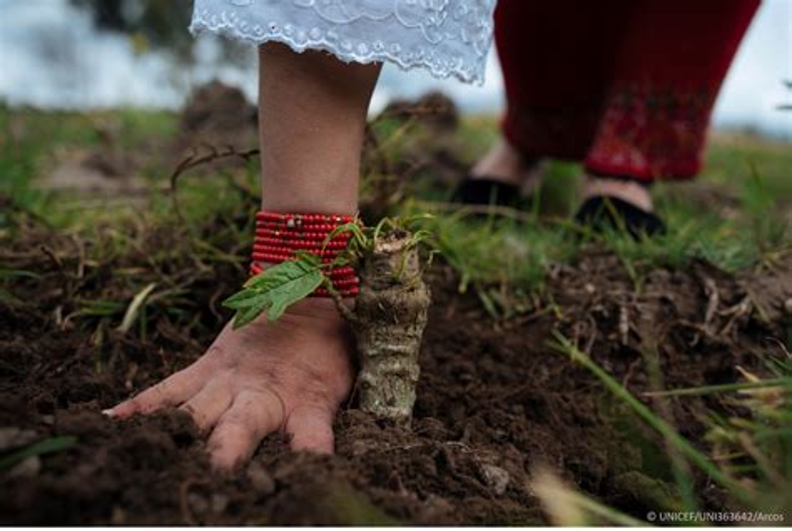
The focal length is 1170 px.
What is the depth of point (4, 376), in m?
0.877
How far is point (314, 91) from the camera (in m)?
0.835
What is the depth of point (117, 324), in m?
1.005
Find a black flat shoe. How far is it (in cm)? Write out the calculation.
Location: (619, 217)
Edges: (578, 209), (667, 229)
Size in pixels = √((667 − 578)² + (229 − 209)²) = 91 px
Physical size ≈ 9.5 cm
Distance = focal length × physical size ÷ size in pixels = 1170 × 9.5 ÷ 91 = 122.1 cm
